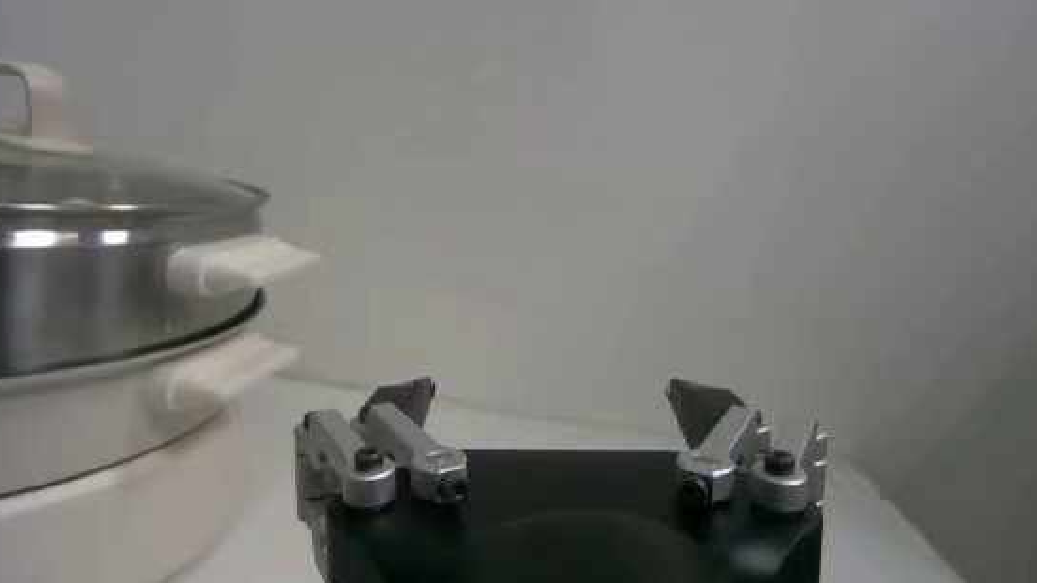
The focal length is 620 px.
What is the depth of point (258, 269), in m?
0.318
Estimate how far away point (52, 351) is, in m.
0.268
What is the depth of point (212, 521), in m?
0.373
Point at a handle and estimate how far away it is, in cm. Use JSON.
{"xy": [195, 383], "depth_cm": 30.8}
